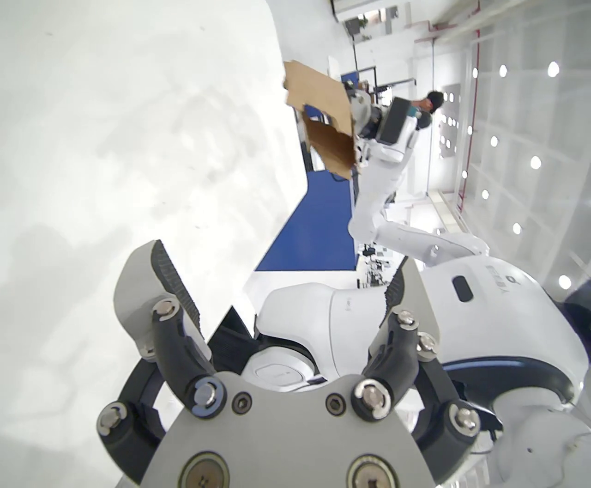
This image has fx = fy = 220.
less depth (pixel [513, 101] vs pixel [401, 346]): Pixel [401, 346]
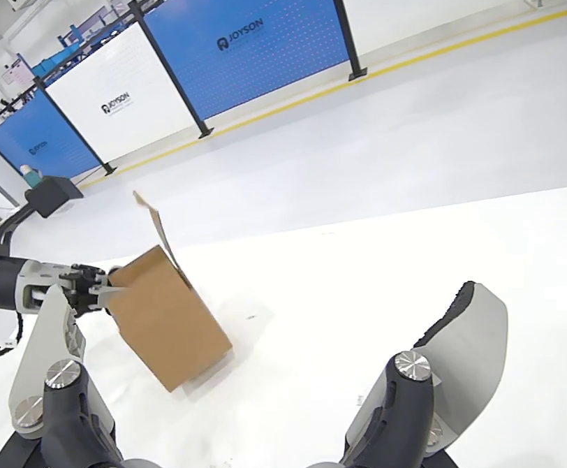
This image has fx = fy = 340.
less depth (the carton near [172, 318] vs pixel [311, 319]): The carton near [172, 318]
